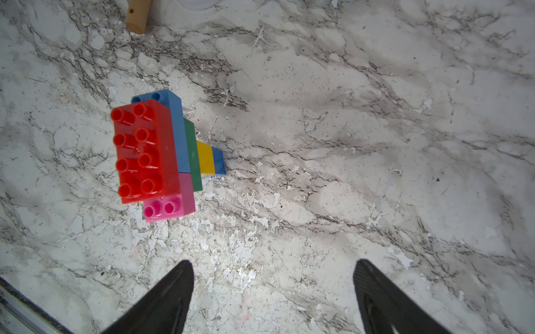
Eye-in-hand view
Which gripper-frame move puts the fingers right at the blue base brick at <164, 96>? Roughly is fine.
=> left 3 inches / up 3 inches / forward 4 inches
side-to-side offset of the pink brick at <171, 206> from fingertips
Roughly is fine.
=> left 3 inches
Tell me how much farther the gripper must advance to line up with the pink brick at <171, 206>. Roughly is fine.
=> 2 inches
